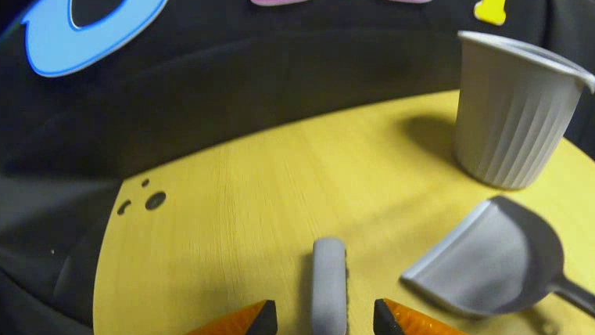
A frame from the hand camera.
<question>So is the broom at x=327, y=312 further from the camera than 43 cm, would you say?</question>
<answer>no</answer>
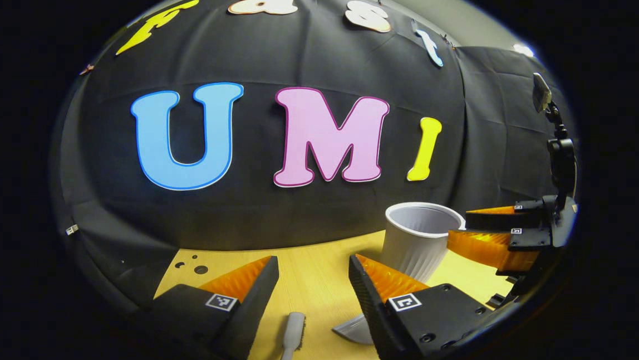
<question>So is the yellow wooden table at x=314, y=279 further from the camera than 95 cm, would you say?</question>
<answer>no</answer>
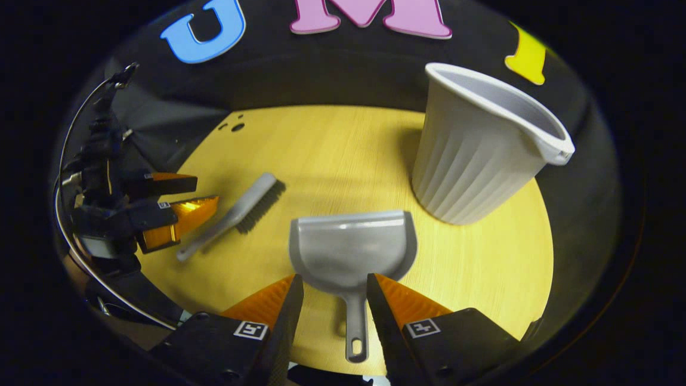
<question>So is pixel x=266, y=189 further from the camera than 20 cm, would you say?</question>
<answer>yes</answer>
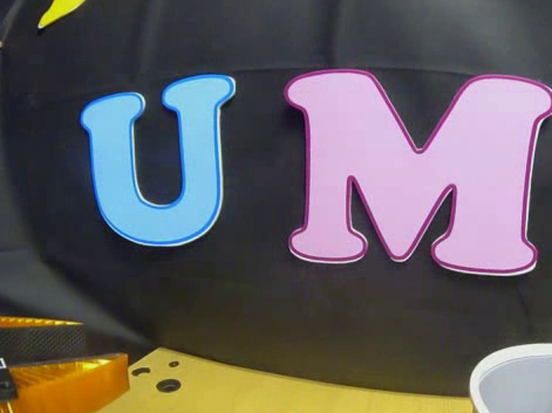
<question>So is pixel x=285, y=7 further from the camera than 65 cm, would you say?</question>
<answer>no</answer>
